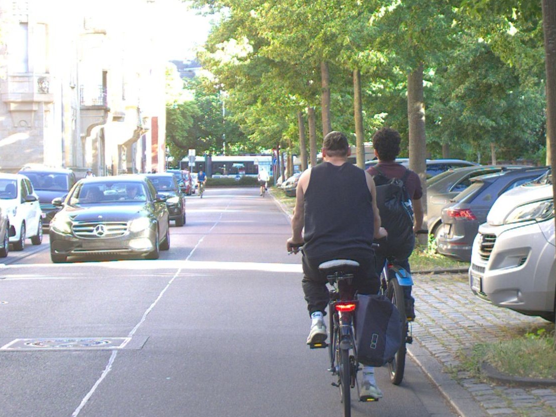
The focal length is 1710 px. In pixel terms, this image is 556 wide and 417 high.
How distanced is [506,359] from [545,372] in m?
0.74

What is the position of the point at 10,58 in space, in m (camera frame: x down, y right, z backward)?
(-5.20, -9.31, -59.71)

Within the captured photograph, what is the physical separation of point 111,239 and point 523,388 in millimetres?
18560

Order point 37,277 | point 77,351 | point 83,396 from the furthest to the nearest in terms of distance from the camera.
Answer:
1. point 37,277
2. point 77,351
3. point 83,396

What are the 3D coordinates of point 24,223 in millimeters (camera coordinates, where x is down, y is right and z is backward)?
(263, -4648, -31419)

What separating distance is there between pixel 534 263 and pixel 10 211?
16.7m

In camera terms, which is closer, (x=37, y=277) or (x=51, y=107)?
(x=37, y=277)

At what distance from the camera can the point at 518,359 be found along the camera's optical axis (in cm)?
1220

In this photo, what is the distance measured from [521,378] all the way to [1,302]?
922cm

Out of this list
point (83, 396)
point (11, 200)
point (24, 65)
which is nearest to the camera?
point (83, 396)

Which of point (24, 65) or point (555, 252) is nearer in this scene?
point (555, 252)

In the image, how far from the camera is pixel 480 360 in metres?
12.9

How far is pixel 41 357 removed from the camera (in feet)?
43.6

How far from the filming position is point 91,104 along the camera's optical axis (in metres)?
77.0

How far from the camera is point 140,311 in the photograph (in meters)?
17.7

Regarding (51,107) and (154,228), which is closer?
(154,228)

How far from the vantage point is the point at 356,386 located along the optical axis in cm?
1125

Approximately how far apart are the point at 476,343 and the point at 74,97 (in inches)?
2375

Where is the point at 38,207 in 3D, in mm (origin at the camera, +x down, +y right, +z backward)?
(-24, -4737, -33974)

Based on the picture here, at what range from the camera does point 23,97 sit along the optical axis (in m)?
67.9

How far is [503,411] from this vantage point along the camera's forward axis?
1055cm

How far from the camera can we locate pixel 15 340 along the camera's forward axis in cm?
1456

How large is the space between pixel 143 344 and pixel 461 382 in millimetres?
3188
